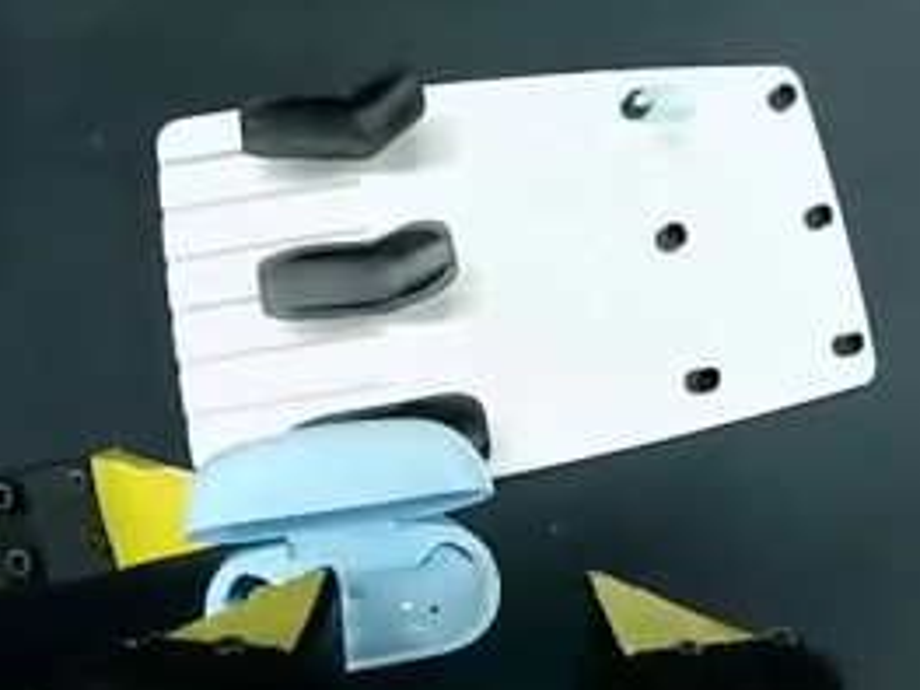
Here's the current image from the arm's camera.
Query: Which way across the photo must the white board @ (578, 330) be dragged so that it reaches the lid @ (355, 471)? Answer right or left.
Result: left
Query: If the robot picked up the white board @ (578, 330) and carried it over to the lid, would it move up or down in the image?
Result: down
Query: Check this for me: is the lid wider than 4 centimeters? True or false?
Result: false
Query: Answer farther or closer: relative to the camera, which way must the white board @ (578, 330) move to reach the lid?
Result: closer
